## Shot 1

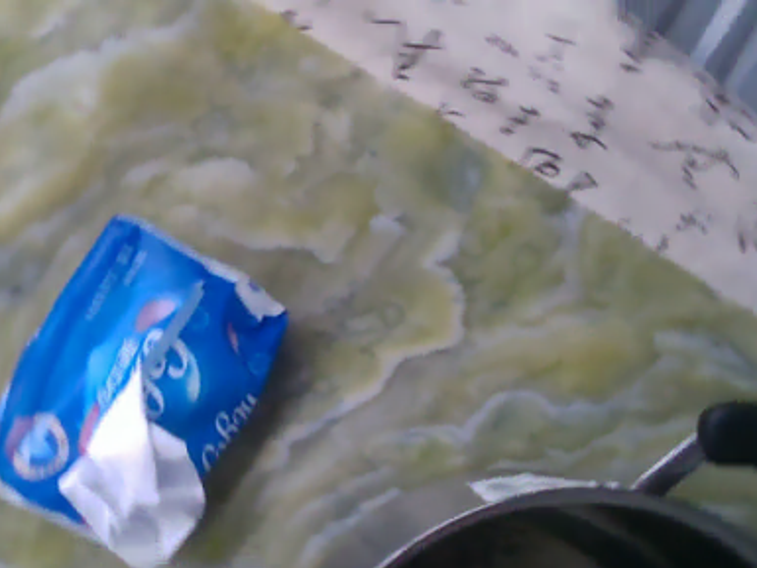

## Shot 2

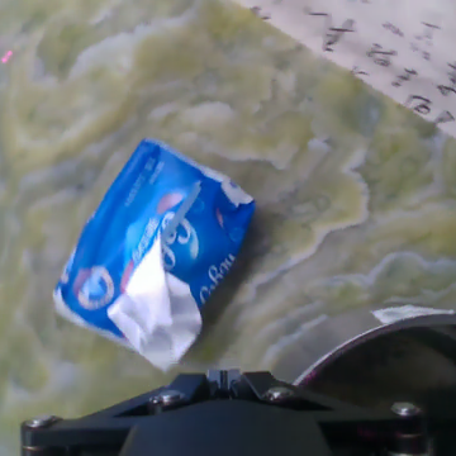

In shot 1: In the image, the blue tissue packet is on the left.
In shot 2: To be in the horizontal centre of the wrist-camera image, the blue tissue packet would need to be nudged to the right.
